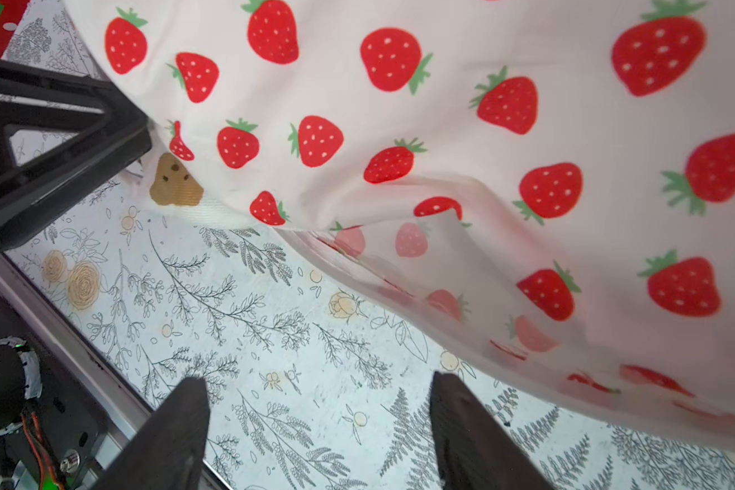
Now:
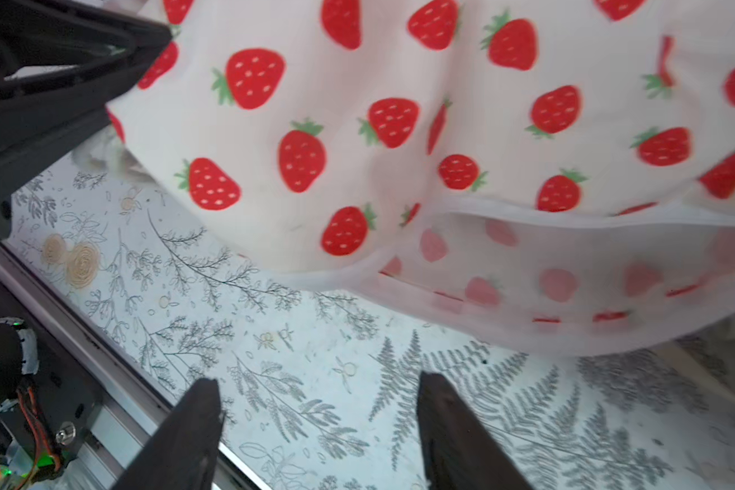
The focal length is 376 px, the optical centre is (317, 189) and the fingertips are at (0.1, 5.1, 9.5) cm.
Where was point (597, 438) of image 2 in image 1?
out of view
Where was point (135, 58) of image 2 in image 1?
[111, 127]
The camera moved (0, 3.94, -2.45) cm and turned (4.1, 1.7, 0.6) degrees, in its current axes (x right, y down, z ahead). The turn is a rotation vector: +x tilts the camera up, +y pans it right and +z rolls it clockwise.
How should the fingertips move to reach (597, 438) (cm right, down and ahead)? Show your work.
In image 1: out of view, so can't triangulate
Estimated depth ~ 20.9 cm
Right of the camera ~ 15.6 cm
Down from the camera ~ 13.0 cm
Offset = (right, down, depth) - fingertips = (15.6, 13.0, 20.9) - (0.1, 5.1, 9.5) = (15.5, 7.9, 11.4) cm
Between the fingers? no
